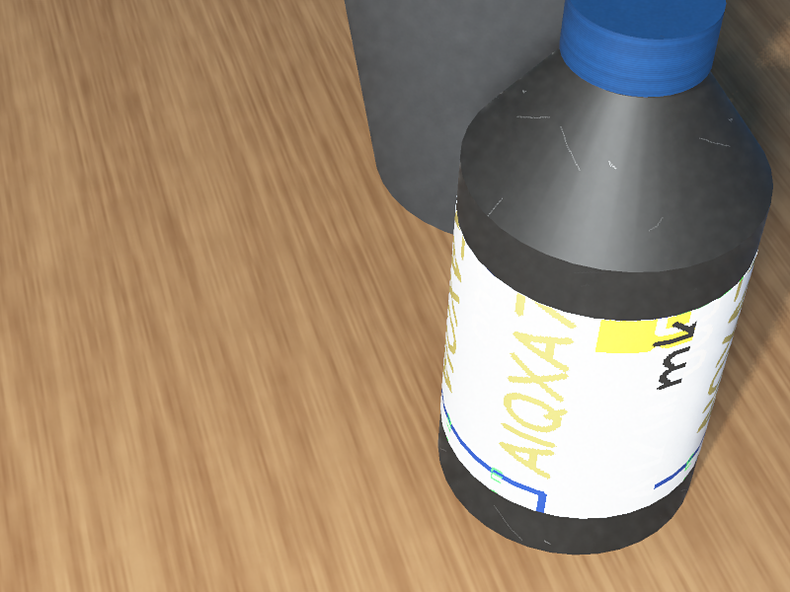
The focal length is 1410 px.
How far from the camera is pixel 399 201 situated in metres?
0.429

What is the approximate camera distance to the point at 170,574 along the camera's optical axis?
333mm

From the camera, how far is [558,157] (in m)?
0.274

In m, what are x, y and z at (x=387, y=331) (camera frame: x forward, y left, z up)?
(0.391, 0.002, -0.010)

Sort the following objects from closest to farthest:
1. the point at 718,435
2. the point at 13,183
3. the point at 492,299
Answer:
the point at 492,299, the point at 718,435, the point at 13,183

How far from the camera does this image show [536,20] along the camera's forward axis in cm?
34.4

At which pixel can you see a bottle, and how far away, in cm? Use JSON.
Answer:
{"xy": [597, 278], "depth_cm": 27.5}

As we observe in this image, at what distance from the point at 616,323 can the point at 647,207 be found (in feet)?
0.084

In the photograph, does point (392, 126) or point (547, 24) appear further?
point (392, 126)

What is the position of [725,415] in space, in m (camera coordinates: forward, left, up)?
(0.373, -0.087, -0.032)

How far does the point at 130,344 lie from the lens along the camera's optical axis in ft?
1.263

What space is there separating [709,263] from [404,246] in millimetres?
151

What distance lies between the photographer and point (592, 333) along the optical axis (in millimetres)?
286

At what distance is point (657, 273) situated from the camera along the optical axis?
10.77 inches

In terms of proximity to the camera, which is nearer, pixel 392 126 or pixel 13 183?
pixel 392 126

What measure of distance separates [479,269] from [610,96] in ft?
0.158

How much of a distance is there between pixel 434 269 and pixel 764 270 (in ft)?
0.317

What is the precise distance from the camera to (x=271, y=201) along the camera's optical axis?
0.428 metres
